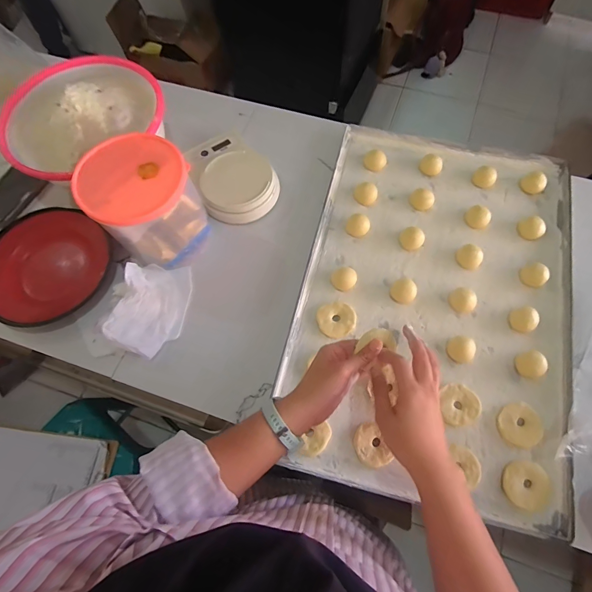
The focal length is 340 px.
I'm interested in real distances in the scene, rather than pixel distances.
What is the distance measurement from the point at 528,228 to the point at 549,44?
82.89 inches

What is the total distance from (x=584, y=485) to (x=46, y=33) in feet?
8.176

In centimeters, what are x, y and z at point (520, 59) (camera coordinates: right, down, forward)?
(123.8, -129.0, 190.6)

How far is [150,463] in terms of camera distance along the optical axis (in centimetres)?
34.1

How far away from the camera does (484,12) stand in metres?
1.940

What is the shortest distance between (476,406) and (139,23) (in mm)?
1865

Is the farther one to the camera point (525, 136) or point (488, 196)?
point (525, 136)

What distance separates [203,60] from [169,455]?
62.72 inches

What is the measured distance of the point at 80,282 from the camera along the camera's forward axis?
0.592 metres

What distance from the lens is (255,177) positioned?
600 mm

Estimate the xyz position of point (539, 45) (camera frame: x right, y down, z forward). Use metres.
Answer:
(1.344, -1.368, 1.910)

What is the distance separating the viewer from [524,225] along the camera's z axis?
1.853ft

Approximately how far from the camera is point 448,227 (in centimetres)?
58.7

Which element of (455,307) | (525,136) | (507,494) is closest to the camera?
(507,494)

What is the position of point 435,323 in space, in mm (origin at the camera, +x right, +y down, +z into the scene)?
(221, 45, 525)

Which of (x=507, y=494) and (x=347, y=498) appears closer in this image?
(x=507, y=494)

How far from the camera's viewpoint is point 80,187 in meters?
0.486

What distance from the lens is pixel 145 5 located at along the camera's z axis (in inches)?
62.33

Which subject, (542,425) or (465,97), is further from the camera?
(465,97)

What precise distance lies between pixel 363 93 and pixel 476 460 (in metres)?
1.654

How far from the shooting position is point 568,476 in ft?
1.334

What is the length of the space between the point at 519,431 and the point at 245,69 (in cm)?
156.2

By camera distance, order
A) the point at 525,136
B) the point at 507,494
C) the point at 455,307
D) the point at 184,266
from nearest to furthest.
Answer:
the point at 507,494 → the point at 455,307 → the point at 184,266 → the point at 525,136
